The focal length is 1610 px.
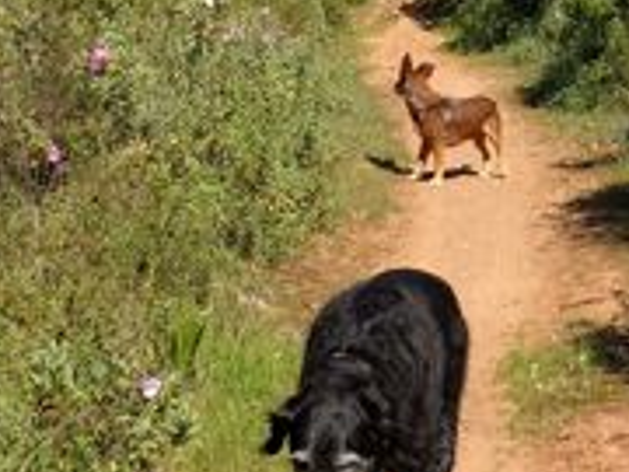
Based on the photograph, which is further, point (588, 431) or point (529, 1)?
point (529, 1)

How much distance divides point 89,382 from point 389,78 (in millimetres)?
17175

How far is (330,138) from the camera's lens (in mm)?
14919

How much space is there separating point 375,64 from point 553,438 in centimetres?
1721

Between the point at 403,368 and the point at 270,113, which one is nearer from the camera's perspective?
the point at 403,368

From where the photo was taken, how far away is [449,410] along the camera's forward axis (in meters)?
6.58

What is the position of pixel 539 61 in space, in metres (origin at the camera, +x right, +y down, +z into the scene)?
(3.23, -2.49, 22.85)

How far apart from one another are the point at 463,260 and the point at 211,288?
8.43ft

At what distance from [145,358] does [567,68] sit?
13.4 metres

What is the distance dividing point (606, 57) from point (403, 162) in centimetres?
378

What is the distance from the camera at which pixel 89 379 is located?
6.07 meters

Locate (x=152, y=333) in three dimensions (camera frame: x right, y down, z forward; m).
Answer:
(-0.80, 0.49, 8.15)

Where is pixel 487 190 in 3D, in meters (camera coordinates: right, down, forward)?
(1.55, -0.40, 14.26)

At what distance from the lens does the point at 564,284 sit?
10843 mm

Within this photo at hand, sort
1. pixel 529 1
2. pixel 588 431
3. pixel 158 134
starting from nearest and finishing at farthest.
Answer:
pixel 588 431
pixel 158 134
pixel 529 1

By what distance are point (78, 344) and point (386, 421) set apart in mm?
2322

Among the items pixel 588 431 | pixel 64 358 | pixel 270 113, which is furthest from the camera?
pixel 270 113

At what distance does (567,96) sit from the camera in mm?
18945

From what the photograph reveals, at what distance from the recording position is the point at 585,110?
18.2 meters

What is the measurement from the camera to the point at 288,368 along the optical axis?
28.0ft

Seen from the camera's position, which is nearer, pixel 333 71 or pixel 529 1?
pixel 333 71

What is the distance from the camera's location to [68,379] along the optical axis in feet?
18.9

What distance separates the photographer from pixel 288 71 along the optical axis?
53.6 ft
